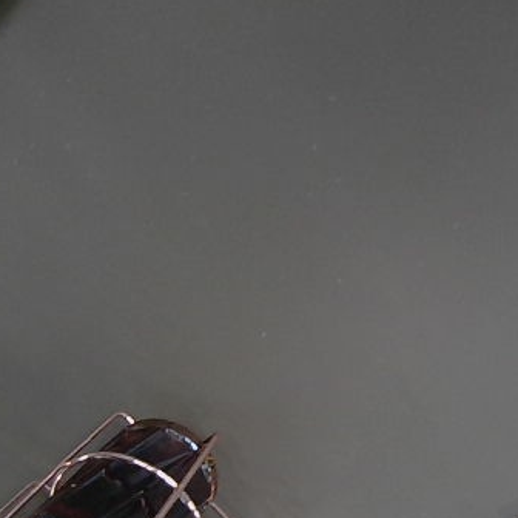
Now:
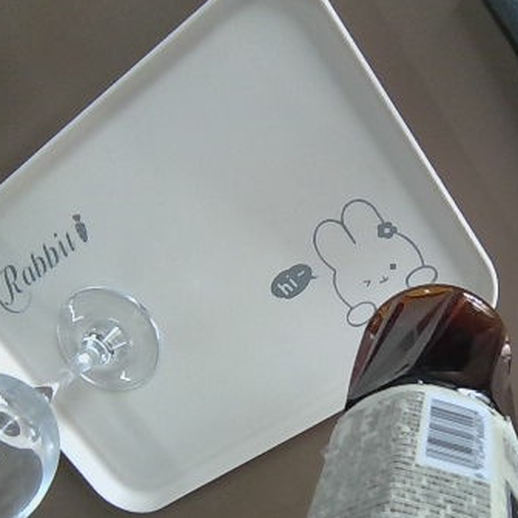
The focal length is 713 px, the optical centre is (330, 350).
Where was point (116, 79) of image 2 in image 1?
out of view
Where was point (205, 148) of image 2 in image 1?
out of view
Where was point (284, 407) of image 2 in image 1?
out of view
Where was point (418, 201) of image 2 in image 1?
out of view
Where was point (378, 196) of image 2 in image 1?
out of view
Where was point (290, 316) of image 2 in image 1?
out of view
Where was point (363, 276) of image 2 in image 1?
out of view
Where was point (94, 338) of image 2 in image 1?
out of view
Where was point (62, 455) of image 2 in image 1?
out of view
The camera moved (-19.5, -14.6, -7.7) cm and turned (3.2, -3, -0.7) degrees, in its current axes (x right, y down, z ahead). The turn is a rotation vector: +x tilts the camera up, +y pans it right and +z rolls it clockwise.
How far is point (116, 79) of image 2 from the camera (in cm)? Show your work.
In image 1: out of view, so can't triangulate
Depth ≈ 38.4 cm
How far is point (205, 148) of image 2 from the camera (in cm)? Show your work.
In image 1: out of view, so can't triangulate
Depth ≈ 38.9 cm
